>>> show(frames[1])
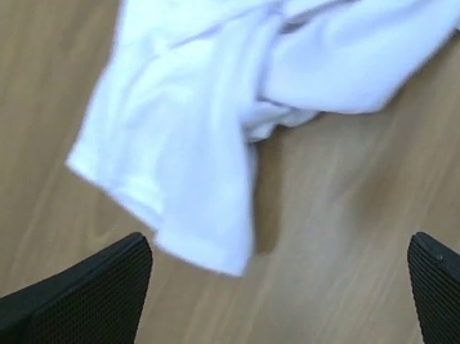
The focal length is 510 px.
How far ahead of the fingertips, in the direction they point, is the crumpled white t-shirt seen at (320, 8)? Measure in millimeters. Roughly 175 mm.
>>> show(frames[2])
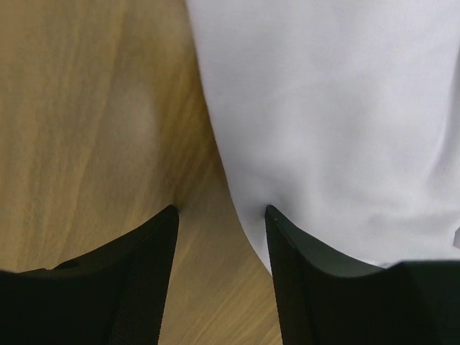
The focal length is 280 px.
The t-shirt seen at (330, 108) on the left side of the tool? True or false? false
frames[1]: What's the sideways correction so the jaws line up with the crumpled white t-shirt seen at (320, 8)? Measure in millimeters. 19 mm right or so.
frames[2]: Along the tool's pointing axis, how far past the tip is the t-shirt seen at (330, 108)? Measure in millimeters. The t-shirt seen at (330, 108): 22 mm.
